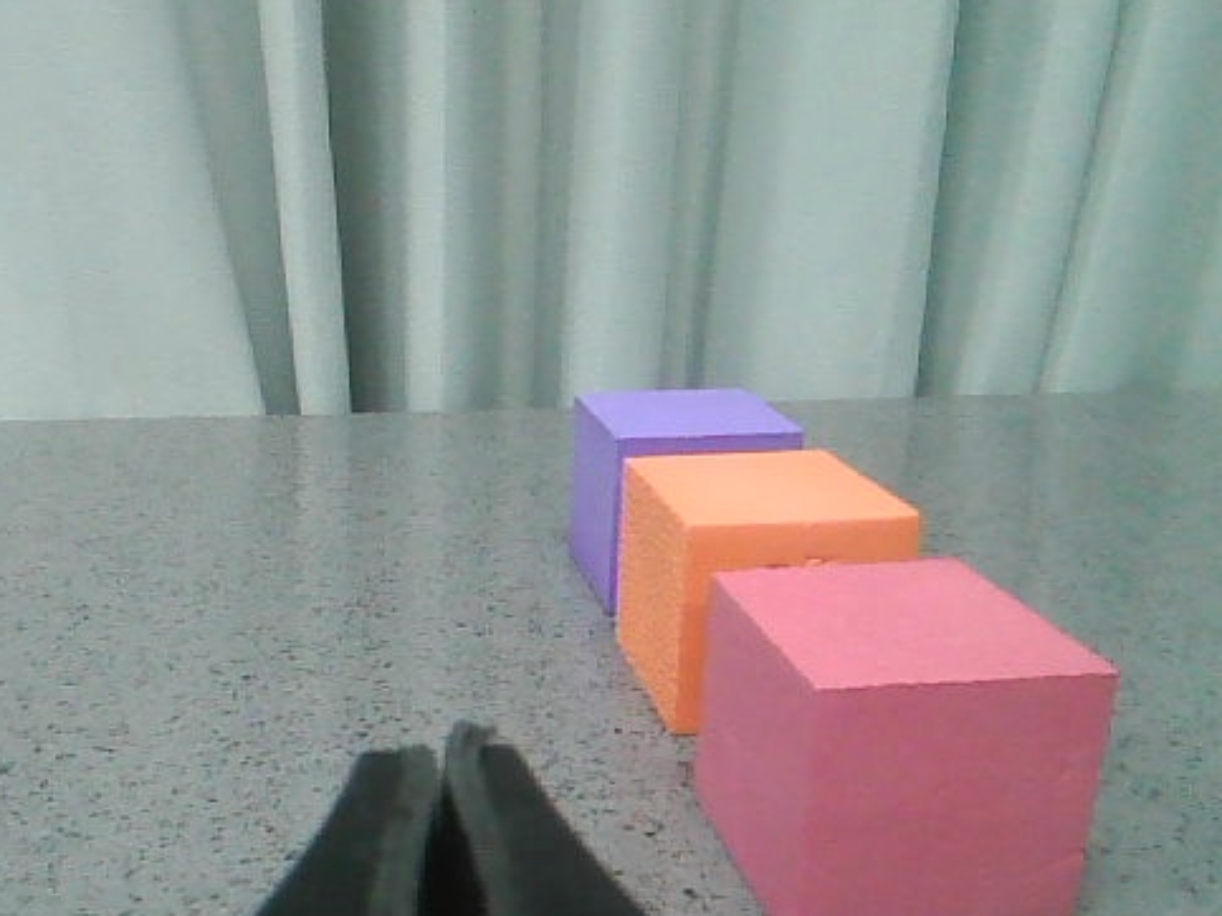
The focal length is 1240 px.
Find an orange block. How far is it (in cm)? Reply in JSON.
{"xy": [704, 514], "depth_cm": 31.7}
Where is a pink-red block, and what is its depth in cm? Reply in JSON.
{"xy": [901, 747], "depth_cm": 23.4}
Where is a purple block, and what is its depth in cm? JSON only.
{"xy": [621, 426], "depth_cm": 39.7}
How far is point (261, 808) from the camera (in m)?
0.298
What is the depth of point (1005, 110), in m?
0.639
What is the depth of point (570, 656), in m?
0.374
